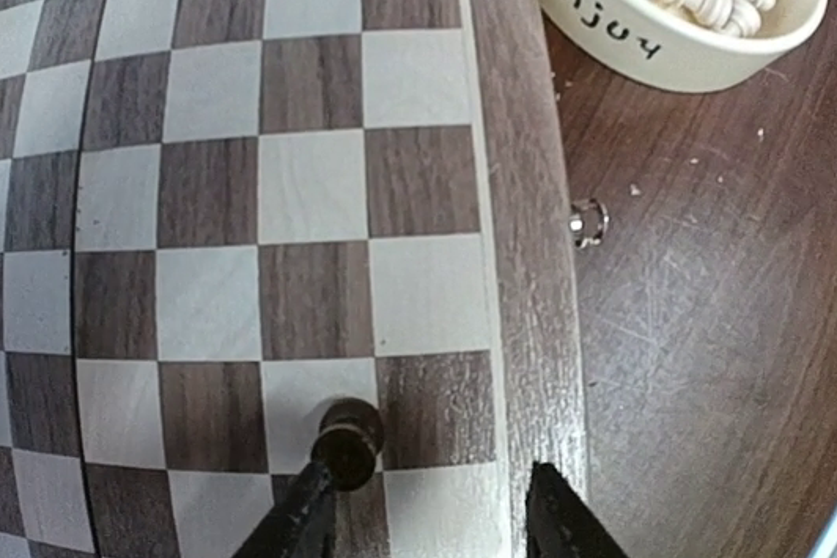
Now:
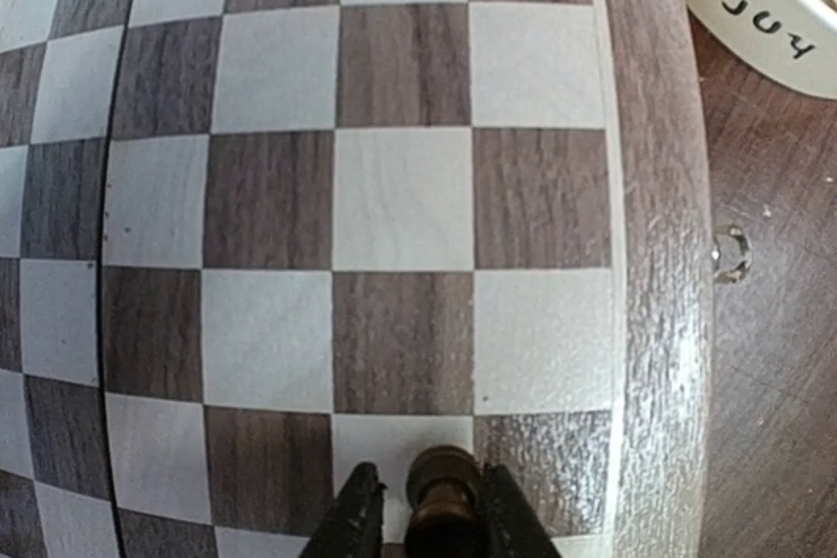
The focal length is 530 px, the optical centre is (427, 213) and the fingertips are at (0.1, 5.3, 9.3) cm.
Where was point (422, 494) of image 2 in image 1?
[333, 421]
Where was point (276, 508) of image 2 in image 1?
[218, 449]
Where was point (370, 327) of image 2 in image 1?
[288, 288]
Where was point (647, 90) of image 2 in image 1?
[506, 92]
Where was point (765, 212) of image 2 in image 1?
[632, 191]
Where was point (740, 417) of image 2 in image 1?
[626, 369]
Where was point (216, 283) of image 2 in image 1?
[167, 260]
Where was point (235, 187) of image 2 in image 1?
[181, 184]
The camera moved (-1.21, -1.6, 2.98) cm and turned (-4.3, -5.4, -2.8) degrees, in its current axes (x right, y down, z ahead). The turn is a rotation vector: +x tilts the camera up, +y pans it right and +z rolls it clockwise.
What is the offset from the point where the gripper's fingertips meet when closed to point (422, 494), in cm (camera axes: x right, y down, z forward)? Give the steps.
In image 1: (333, 421)
Lens distortion: too large to triangulate
Estimated depth ≈ 9.0 cm
Right of the camera ≈ -0.1 cm
Down from the camera ≈ 5.3 cm
Offset = (right, down, depth) − fingertips = (-0.1, 5.3, 9.0) − (0.1, 5.3, 9.3) = (-0.2, 0.0, -0.3) cm
Is that point where the fingertips would close? yes
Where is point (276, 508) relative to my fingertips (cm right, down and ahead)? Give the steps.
In image 1: (218, 449)
Lens distortion: too large to triangulate
Estimated depth ≈ 10.3 cm
Right of the camera ≈ -3.4 cm
Down from the camera ≈ 6.6 cm
Offset = (right, down, depth) − fingertips = (-3.4, 6.6, 10.3) − (0.1, 5.3, 9.3) = (-3.5, 1.3, 1.0) cm
Is that point where the fingertips would close? maybe
